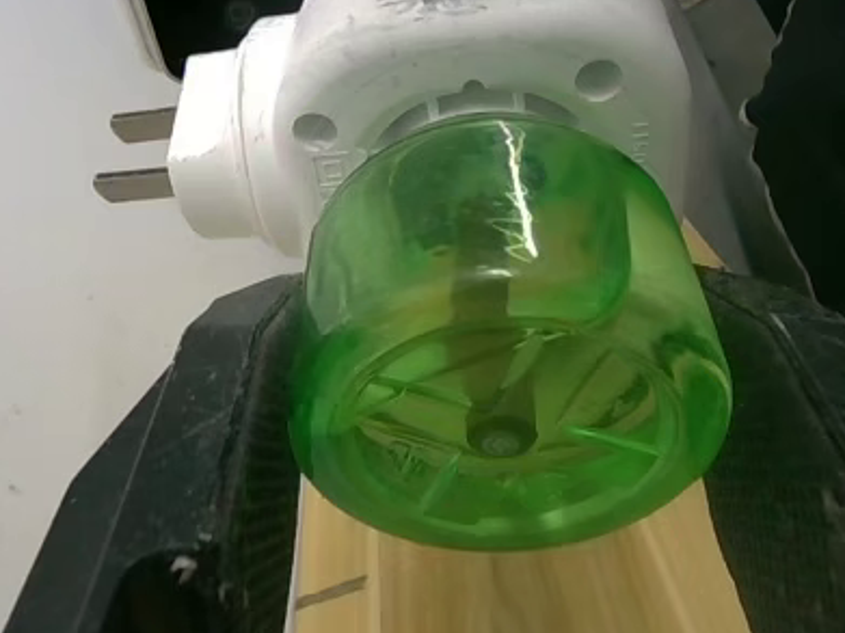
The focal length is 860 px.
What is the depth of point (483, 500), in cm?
8.6
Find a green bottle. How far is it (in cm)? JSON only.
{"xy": [513, 383], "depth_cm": 7.8}
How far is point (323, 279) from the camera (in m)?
0.083
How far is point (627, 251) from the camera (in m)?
0.076
